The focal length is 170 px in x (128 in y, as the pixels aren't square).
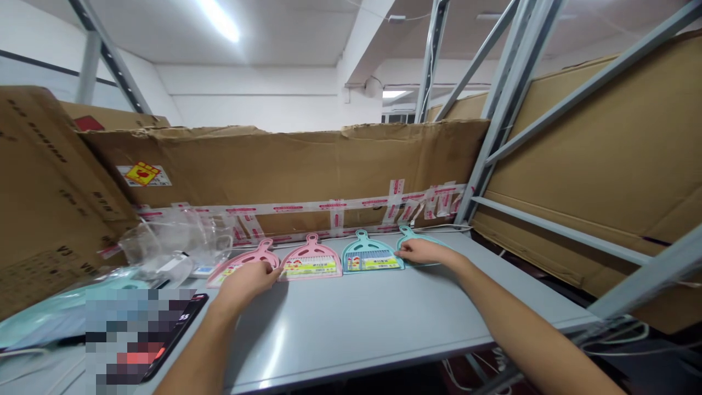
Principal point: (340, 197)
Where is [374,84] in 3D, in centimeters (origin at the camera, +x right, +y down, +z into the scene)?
(53.3, -236.1, 273.9)

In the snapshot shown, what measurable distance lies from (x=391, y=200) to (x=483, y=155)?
0.325 m

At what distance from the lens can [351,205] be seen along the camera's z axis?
1.780 feet

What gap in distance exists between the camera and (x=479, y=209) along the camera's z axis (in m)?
0.630

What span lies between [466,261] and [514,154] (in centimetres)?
42.5

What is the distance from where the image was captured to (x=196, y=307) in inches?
14.77

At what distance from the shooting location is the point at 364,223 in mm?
637

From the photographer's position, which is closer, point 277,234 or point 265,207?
point 265,207

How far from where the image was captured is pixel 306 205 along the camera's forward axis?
0.517 meters

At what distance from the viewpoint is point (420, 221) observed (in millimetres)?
677

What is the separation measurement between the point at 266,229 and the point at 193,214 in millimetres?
199

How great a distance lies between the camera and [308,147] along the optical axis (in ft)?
1.425

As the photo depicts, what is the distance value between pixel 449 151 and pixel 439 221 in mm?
354

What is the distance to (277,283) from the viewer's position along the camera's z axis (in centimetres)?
44.6

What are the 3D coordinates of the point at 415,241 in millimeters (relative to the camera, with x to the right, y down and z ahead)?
(198, 150, 458)

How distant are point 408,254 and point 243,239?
20.45 inches

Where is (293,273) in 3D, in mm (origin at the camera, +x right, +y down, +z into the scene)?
(-125, 263, 464)

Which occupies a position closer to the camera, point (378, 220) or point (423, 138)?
point (423, 138)

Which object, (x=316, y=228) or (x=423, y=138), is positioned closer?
(x=423, y=138)

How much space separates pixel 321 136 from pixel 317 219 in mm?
343

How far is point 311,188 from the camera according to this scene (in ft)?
1.623
